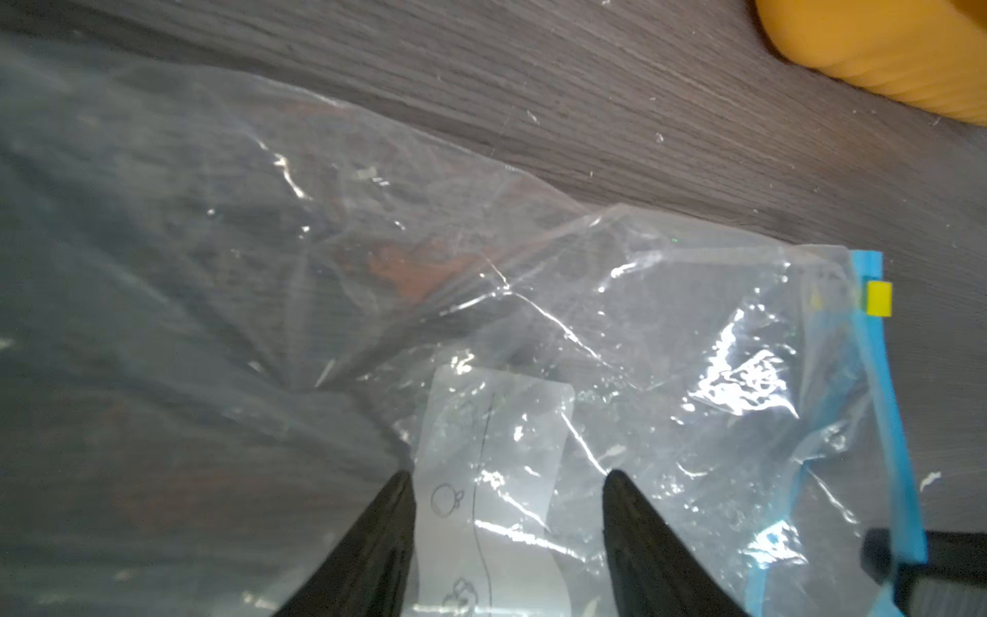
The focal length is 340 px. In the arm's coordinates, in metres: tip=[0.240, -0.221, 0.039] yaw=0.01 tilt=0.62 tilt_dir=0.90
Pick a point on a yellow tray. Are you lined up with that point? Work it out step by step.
Yellow tray: pixel (906, 48)
Spot straight below the gripper: (473, 453)
Error right in the image ≈ 0.178 m
Error up in the image ≈ 0.147 m
Image right, in the arm's axes = (cos(yaw), sin(yaw)) = (cos(0.01), sin(0.01)) = (1.000, 0.010)
Image up, in the arm's axes = (-sin(yaw), cos(yaw)) = (-0.010, 1.000)
Move = error right × image right + error up × image up = 0.178 × (1.000, 0.010) + 0.147 × (-0.010, 1.000) = (0.177, 0.149) m
Goal = tip + move = (0.240, -0.221) + (0.177, 0.149) = (0.417, -0.072) m
Length of the move = √(0.177² + 0.149²) = 0.231 m
Lined up (within 0.02 m)? 0.231 ≥ 0.02, so no
